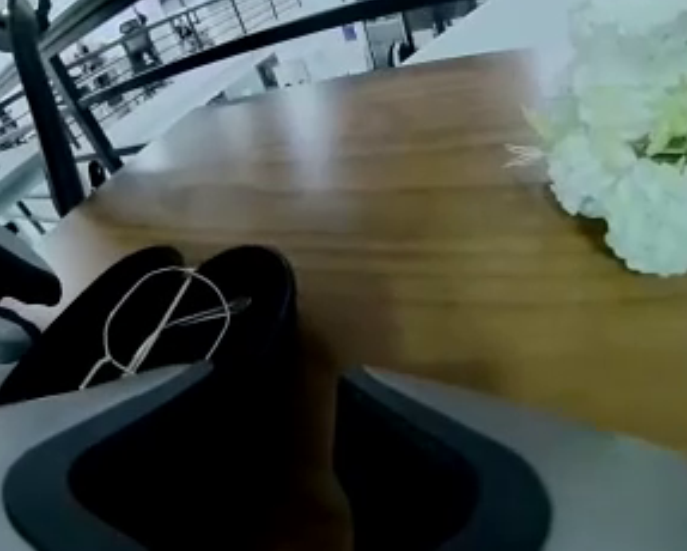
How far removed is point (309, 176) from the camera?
0.815 ft

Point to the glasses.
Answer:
(154, 310)

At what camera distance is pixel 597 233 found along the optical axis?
0.15 meters

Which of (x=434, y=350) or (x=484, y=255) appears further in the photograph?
(x=484, y=255)

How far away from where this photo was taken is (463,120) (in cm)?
24.3

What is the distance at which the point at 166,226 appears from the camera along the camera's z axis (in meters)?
0.25

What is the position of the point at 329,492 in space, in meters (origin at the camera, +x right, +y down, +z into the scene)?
(-0.003, 0.073, 0.118)

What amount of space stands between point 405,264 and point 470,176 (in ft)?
0.24

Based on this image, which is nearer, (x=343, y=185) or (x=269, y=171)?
(x=343, y=185)

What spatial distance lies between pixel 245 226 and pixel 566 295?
18.1 centimetres

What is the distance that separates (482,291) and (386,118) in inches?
7.12

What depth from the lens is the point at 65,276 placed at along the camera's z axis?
24.1 centimetres

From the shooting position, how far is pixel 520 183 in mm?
188

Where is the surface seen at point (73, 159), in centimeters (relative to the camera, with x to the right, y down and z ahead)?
(-36.4, -14.3, 38.9)

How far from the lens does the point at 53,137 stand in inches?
13.54

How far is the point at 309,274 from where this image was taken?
18.7 centimetres

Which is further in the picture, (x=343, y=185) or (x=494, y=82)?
(x=494, y=82)

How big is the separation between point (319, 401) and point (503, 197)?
5.30 inches
